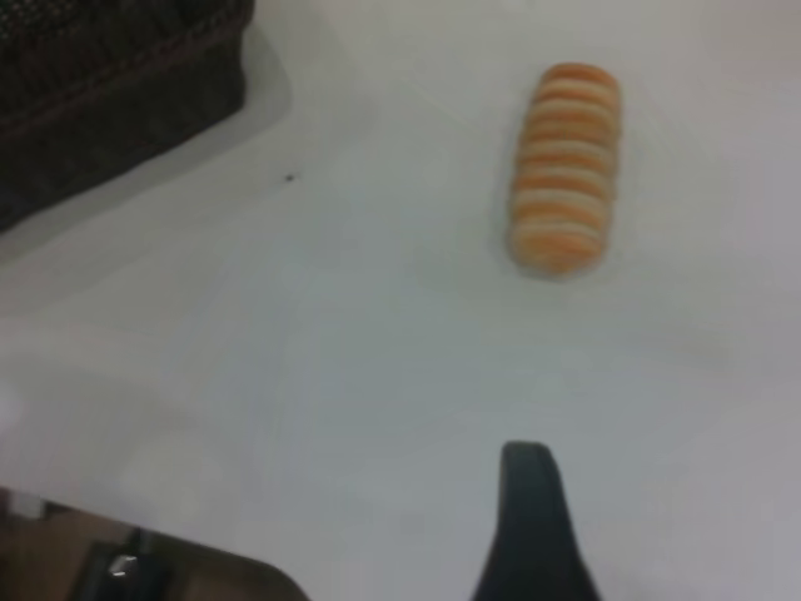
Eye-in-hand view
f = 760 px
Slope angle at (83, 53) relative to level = 15 deg
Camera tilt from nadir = 24 deg
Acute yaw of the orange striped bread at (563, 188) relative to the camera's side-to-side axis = 81 deg
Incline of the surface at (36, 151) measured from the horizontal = 82 deg
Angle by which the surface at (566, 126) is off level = 9 deg
